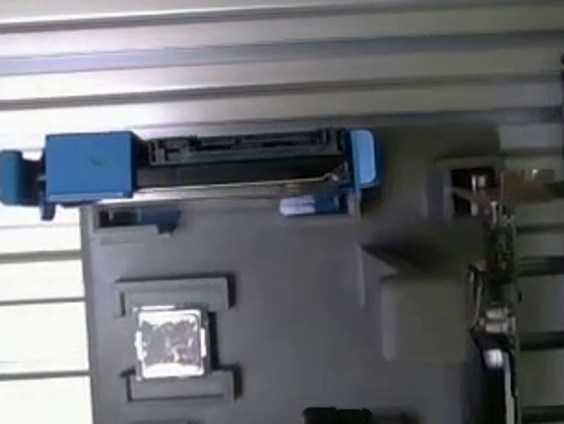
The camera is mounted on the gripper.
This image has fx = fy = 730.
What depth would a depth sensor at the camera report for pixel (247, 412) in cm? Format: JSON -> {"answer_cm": 37.3}
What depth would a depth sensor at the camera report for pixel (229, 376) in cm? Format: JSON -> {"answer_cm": 36.4}
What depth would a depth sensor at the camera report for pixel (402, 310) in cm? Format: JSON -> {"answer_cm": 23.6}
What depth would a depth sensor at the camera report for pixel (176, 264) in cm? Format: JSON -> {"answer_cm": 37.1}
